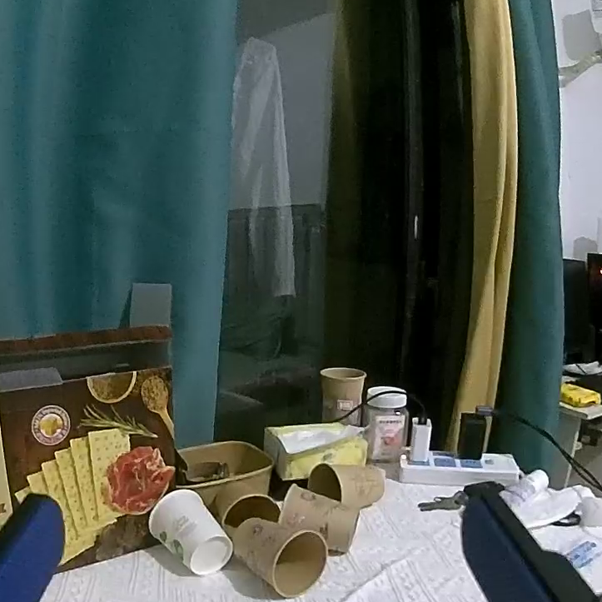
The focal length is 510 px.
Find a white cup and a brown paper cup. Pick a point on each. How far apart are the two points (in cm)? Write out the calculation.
White cup: at (181, 520), depth: about 53.6 cm
Brown paper cup: at (287, 558), depth: about 51.6 cm
Difference in the image plane: about 12.1 cm
Depth difference = 53.6 - 51.6 = 2.0 cm
Straight-line distance = sqrt(difference in the image plane^2 + depth difference^2) = sqrt(12.1^2 + 2.0^2) = 12.3 cm
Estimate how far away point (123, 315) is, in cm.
64.3
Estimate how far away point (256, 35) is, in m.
1.383
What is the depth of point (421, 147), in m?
1.243
